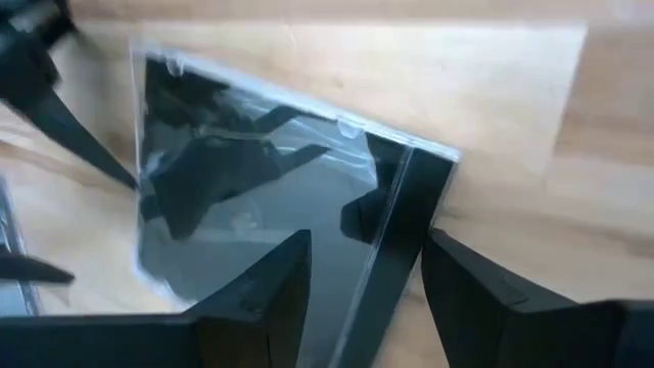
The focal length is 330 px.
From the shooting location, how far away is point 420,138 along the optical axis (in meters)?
0.110

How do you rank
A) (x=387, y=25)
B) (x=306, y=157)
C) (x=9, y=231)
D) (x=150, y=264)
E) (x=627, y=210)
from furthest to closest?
(x=9, y=231)
(x=150, y=264)
(x=306, y=157)
(x=387, y=25)
(x=627, y=210)

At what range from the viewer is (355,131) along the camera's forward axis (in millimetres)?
122

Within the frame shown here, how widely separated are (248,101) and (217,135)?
0.085ft

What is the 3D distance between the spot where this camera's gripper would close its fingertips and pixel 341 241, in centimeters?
2.5

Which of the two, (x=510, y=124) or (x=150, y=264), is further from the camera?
(x=150, y=264)

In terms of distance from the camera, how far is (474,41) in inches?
3.81

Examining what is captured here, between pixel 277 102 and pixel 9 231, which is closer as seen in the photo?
pixel 277 102

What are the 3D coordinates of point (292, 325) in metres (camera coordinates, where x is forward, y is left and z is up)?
(0.078, 0.009, -0.033)

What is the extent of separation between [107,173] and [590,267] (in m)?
0.225

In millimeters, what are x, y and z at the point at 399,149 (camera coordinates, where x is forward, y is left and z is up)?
(115, -23, 12)

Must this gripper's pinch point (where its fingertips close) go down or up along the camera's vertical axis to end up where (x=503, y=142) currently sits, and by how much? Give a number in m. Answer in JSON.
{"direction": "up", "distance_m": 0.031}

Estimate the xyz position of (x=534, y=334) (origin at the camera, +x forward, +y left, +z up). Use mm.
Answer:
(52, -32, -24)

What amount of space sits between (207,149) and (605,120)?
0.153m

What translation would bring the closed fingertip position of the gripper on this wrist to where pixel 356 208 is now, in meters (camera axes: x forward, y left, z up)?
(0.018, 0.002, 0.010)

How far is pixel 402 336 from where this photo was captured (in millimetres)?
128

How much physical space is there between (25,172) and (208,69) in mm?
262

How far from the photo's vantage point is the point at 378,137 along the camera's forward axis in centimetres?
11.7

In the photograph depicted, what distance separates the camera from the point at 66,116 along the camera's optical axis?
0.164 meters

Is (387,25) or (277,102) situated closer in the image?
(387,25)

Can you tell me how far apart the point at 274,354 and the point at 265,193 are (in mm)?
92

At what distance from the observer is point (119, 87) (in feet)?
0.604

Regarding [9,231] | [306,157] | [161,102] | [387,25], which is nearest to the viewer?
[387,25]

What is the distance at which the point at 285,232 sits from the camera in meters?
0.147

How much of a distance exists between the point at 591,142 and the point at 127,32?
0.703 ft

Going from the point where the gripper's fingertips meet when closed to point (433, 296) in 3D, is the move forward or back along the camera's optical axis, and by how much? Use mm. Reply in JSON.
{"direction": "back", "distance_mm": 20}

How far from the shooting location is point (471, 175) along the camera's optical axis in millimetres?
104
